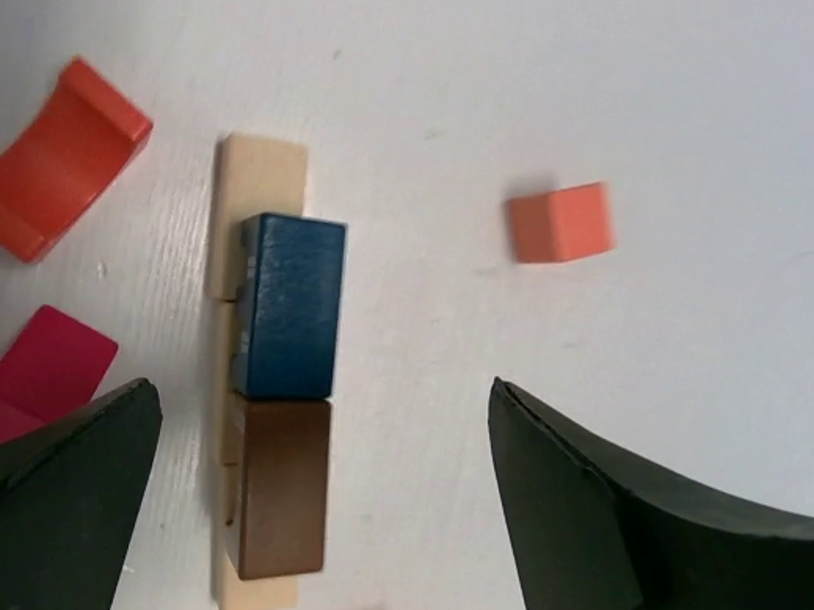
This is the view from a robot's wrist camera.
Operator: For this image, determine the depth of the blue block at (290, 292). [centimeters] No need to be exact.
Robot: 20 centimeters
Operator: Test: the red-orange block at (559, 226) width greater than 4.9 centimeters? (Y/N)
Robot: N
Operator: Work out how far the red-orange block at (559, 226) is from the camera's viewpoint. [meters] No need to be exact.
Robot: 0.25 meters
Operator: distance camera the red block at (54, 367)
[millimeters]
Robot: 199 millimeters
